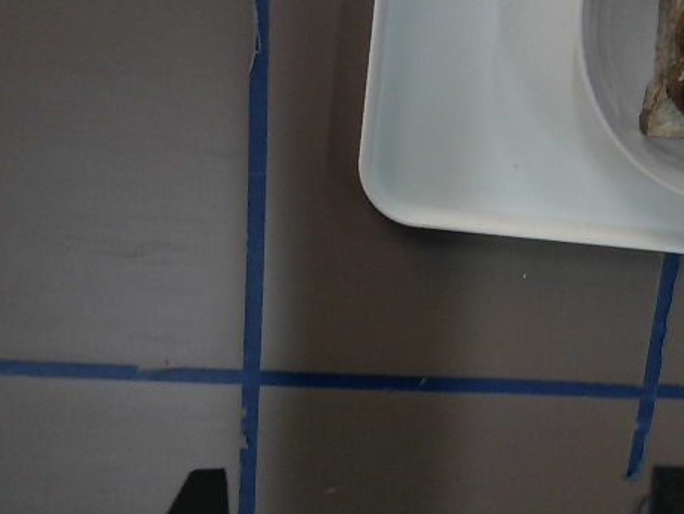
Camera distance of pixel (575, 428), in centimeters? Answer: 42.0 centimeters
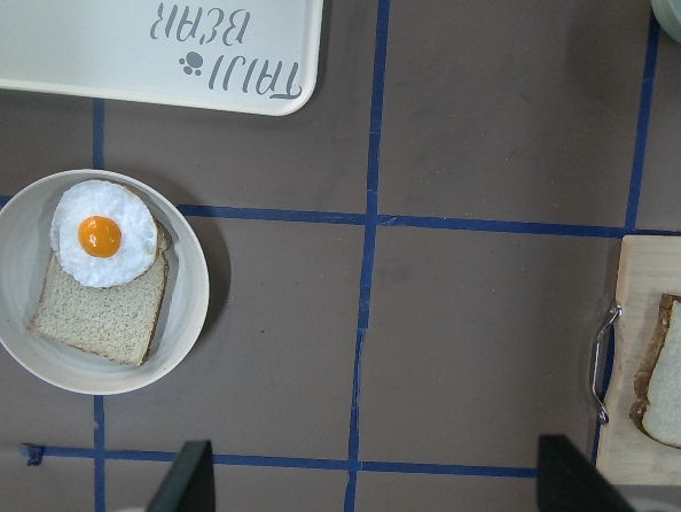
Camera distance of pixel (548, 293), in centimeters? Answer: 49.8 centimeters
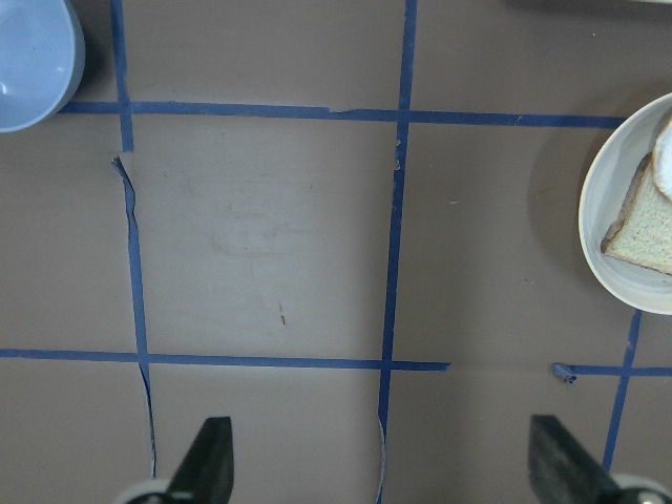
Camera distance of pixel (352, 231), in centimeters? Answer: 44.8 centimeters
